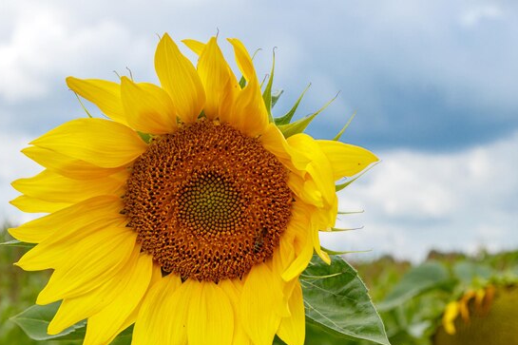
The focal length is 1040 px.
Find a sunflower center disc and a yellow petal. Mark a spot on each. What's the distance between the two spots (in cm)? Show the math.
Sunflower center disc: at (207, 202), depth ≈ 63.6 cm
Yellow petal: at (94, 142), depth ≈ 60.3 cm
Offset in the image plane ≈ 7.2 cm
Depth offset = 63.6 - 60.3 = 3.3 cm
Straight-line distance = √(offset in the image plane² + depth offset²) = √(7.2² + 3.3²) = 7.9 cm
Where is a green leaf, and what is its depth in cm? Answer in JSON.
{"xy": [340, 301], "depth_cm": 58.9}
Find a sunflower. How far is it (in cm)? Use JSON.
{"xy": [183, 217], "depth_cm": 64.6}
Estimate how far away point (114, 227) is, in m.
0.650
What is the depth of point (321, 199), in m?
0.573
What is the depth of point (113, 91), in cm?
59.6
